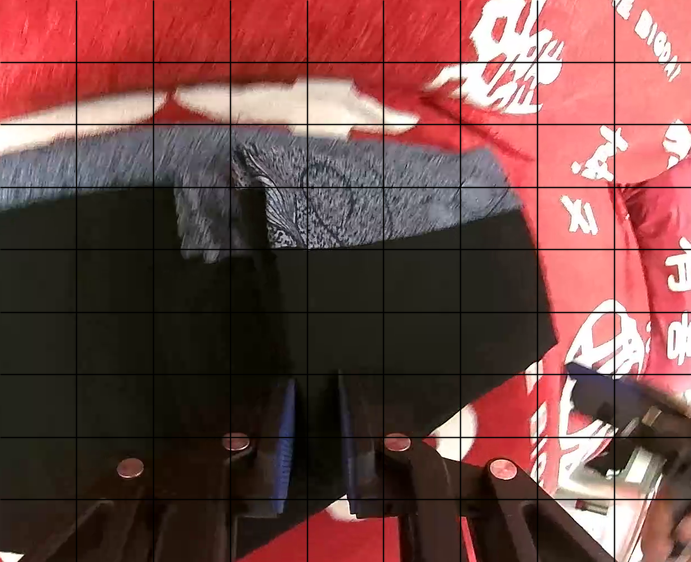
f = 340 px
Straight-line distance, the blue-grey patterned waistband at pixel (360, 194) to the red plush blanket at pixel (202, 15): 126 millimetres.
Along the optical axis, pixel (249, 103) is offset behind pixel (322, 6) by 46 millimetres.
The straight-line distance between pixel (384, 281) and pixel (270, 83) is 137 millimetres.
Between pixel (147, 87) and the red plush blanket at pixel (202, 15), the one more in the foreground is the red plush blanket at pixel (202, 15).
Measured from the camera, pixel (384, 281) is 174 millimetres away.
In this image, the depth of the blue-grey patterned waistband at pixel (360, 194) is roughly 180 millimetres.
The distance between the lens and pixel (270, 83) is 184 millimetres.
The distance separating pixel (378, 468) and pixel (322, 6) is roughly 196 millimetres.
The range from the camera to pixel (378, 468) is 76 millimetres.
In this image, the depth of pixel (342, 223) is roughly 171 millimetres.
